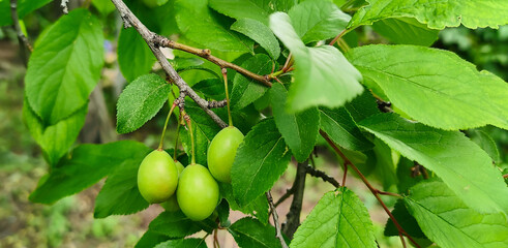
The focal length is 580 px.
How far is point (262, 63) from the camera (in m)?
0.27
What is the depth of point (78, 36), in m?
0.37
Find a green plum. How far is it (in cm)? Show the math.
Location: (197, 192)
Edges: (195, 164), (199, 220)
Span in pixels = √((199 − 195)² + (220 − 164)²) = 56 px
Actual span ≈ 2.6 cm
Distance = focal length × actual span / span in pixels = 580 × 2.6 / 56 = 26.9 cm
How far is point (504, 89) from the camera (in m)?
0.27
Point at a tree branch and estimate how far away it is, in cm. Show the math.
Location: (296, 202)
Edges: (289, 237), (303, 162)
Span in pixels = √((303 − 289)² + (237 − 162)²) = 76 px
Actual span ≈ 4.8 cm
Distance = focal length × actual span / span in pixels = 580 × 4.8 / 76 = 36.6 cm
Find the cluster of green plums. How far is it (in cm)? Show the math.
Location: (189, 178)
Edges: (145, 198), (242, 141)
Span in pixels = √((242 − 145)² + (198 − 141)²) = 113 px
Actual span ≈ 5.3 cm
Distance = focal length × actual span / span in pixels = 580 × 5.3 / 113 = 27.2 cm
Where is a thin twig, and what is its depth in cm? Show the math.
Location: (322, 176)
Edges: (305, 167), (339, 185)
Span in pixels = √((339 − 305)² + (185 − 167)²) = 38 px
Actual span ≈ 2.4 cm
Distance = focal length × actual span / span in pixels = 580 × 2.4 / 38 = 36.6 cm
